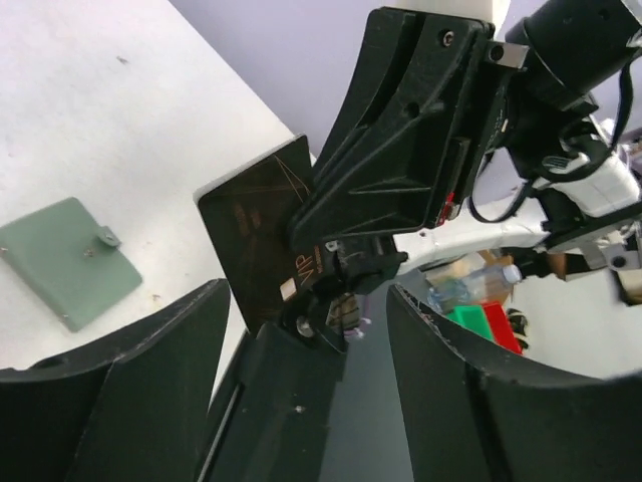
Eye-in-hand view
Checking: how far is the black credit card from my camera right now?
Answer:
6.1 in.
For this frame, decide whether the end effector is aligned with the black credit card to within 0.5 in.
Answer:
No.
